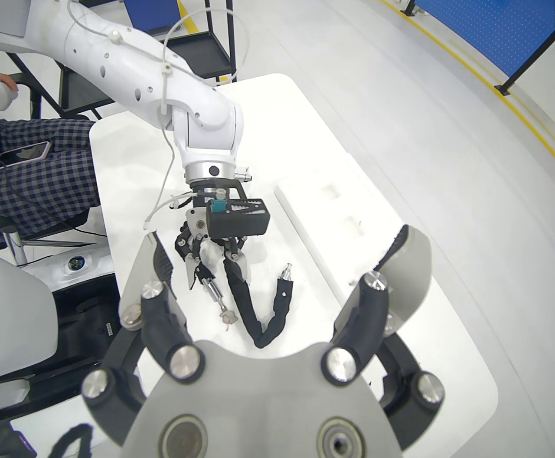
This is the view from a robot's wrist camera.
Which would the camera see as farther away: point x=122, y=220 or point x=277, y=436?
point x=122, y=220

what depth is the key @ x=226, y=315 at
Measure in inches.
15.1

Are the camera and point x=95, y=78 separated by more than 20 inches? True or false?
False

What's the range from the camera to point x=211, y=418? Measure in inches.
1.9

